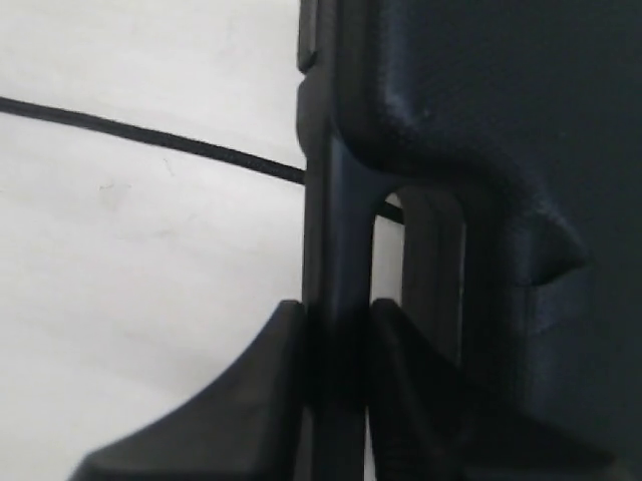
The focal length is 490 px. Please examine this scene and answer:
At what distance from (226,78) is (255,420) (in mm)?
222

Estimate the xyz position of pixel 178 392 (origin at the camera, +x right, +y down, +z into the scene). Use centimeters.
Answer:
(-7.4, 8.7, 26.0)

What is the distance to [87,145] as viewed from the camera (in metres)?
0.265

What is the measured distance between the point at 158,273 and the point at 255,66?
11.9 centimetres

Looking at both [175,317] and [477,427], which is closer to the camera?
[477,427]

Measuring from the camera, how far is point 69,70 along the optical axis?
26.6 centimetres

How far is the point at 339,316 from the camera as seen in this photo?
104mm

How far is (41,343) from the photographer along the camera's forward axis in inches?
10.49

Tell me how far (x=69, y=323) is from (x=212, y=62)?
15.7cm

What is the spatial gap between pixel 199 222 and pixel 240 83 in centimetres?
7.6

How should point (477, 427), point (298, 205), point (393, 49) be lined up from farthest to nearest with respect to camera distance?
point (298, 205) → point (393, 49) → point (477, 427)

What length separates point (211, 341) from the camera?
0.848 ft

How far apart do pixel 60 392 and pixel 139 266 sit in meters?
0.080

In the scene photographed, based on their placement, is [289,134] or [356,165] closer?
[356,165]

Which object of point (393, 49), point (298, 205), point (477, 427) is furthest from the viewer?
point (298, 205)

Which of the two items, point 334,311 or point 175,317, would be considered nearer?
point 334,311

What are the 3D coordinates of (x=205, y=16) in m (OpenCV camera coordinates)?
(-0.060, -0.109, 0.260)

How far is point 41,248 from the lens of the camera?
26.8cm

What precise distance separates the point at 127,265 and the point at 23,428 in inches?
4.14

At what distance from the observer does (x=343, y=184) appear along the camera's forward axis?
10.2 cm

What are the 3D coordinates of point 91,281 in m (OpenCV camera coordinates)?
(-0.121, 0.029, 0.265)

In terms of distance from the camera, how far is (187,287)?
260mm

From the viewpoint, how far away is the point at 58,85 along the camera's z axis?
0.267 meters
